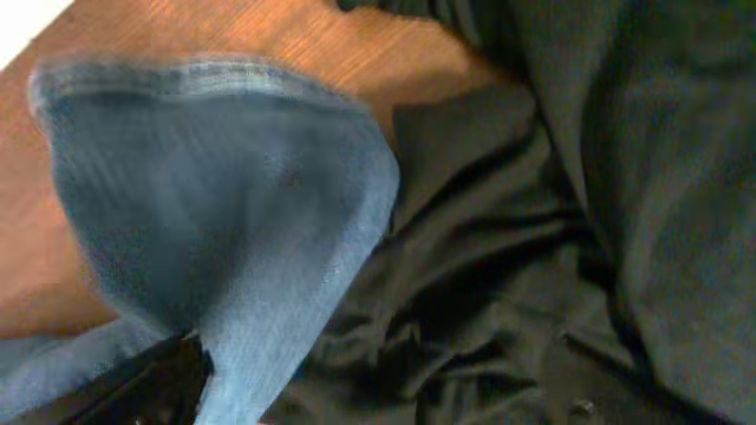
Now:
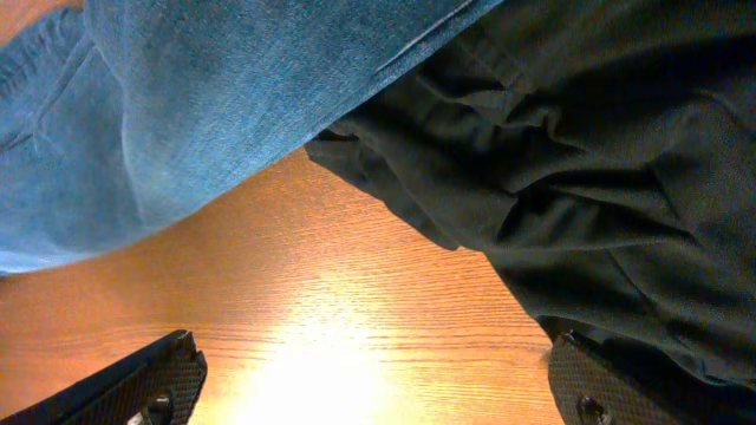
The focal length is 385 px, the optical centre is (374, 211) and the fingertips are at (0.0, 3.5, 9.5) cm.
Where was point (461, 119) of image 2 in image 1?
[350, 348]
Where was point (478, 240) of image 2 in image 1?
out of view
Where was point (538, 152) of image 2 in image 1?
[414, 360]
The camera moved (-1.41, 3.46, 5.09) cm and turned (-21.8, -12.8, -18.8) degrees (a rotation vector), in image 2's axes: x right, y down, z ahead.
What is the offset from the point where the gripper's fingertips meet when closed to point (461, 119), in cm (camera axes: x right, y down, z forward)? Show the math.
In image 1: (350, 348)
Lens distortion: small
Without the rotation = (350, 348) rotated by (21.8, 12.8, 18.8) degrees = (418, 198)
Disparity in y = 198 - 119 = 79 px
Pixels from centre = 198 - 211 = -13 px
Depth = (focal length · move down - pixels from centre · move ahead) / disparity = (385 · 3.46 - (-13) · 5.09) / 79 = (1332.1 - (-66.17)) / 79 = 1398.27 / 79 = 17.7 cm
Right of the camera = (x - centre x) · depth / focal length = (461 - 374) · 17.7 / 385 = 4.0 cm
Down from the camera = (y - centre y) · depth / focal length = (119 - 211) · 17.7 / 385 = -4.2 cm
From the fingertips = (right, down, depth) - fingertips = (4.0, -4.2, 17.7) - (0.0, 3.5, 9.5) = (4.0, -7.7, 8.2) cm
If I closed now, would that point be between the fingertips? no
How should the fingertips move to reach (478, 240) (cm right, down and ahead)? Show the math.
In image 1: out of view, so can't triangulate
Depth by eye ≈ 17.5 cm
Right of the camera = (x - centre x) · depth / focal length = (478 - 374) · 17.5 / 385 = 4.7 cm
Down from the camera = (y - centre y) · depth / focal length = (240 - 211) · 17.5 / 385 = 1.3 cm
From the fingertips = (right, down, depth) - fingertips = (4.7, 1.3, 17.5) - (0.0, 3.5, 9.5) = (4.7, -2.2, 8.0) cm
If I closed now, would that point be between the fingertips? no
